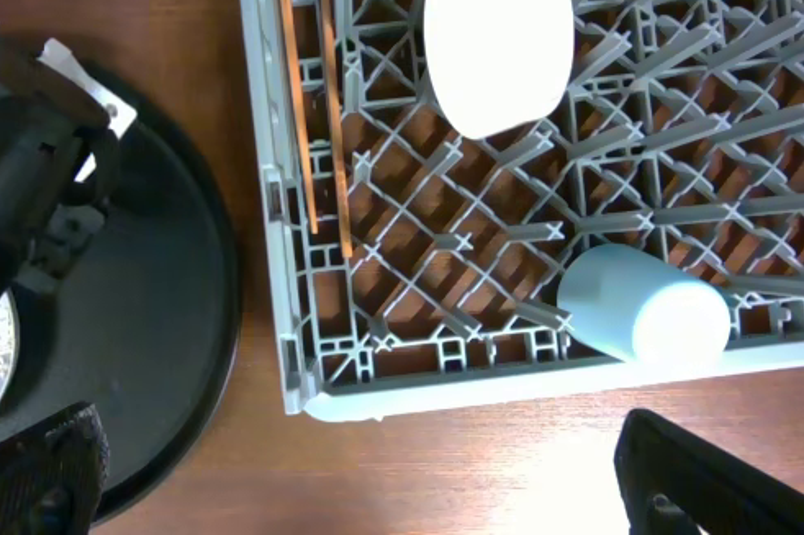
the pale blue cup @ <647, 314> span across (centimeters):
6.3
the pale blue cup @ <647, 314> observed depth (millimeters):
297
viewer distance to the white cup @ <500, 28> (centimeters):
29.8
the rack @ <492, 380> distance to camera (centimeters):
37.7
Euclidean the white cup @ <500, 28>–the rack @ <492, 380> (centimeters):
23.3
